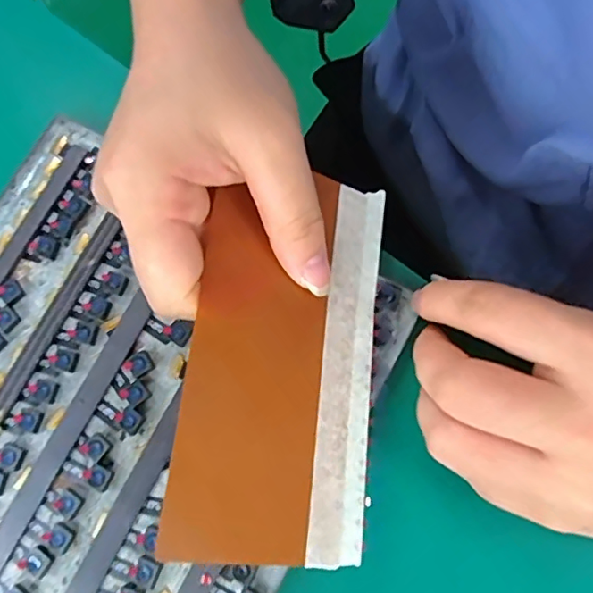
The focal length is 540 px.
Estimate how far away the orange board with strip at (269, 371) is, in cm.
18.0
